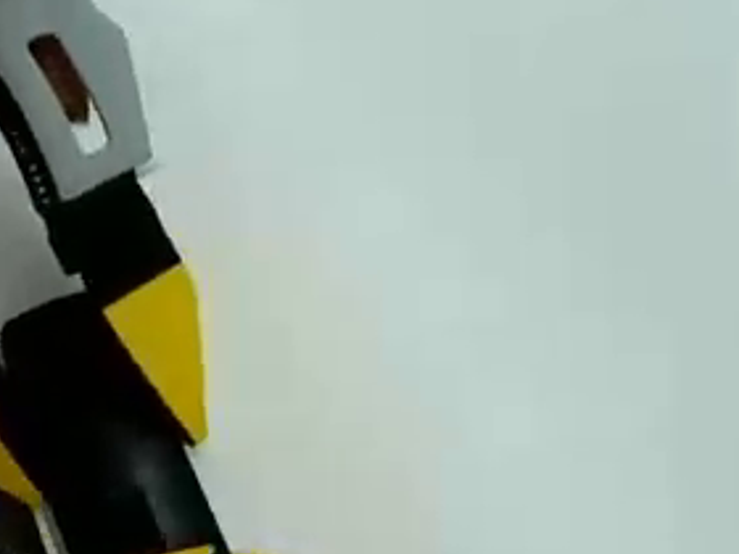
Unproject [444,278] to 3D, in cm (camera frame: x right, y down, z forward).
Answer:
(2.4, 0.0, 17.6)

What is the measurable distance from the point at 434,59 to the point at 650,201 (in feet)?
0.346

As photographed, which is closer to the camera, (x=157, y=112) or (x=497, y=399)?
(x=497, y=399)

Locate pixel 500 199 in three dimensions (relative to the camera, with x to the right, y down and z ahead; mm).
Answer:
(47, -27, 193)

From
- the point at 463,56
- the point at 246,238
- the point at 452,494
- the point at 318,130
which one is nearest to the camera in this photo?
the point at 452,494

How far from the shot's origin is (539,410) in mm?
162

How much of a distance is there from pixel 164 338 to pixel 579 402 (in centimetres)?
12.6

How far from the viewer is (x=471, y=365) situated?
165 mm

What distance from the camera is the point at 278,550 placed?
0.134m

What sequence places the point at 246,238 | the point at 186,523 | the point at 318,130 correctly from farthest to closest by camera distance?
the point at 318,130
the point at 246,238
the point at 186,523

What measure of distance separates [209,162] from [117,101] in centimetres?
8.8

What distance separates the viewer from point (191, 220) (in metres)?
0.171

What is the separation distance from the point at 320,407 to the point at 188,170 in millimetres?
91

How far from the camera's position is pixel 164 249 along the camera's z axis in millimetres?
106

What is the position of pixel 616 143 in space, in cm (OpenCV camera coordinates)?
(10.8, -5.4, 21.6)

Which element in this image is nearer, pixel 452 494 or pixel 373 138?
pixel 452 494

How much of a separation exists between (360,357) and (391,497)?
1.62 inches

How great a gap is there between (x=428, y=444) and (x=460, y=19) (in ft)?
0.603

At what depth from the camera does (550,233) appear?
190 mm

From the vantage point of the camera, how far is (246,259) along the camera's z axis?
0.551 feet

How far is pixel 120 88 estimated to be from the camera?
0.310 ft

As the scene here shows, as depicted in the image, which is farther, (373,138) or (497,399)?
(373,138)

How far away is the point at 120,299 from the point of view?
4.08 inches
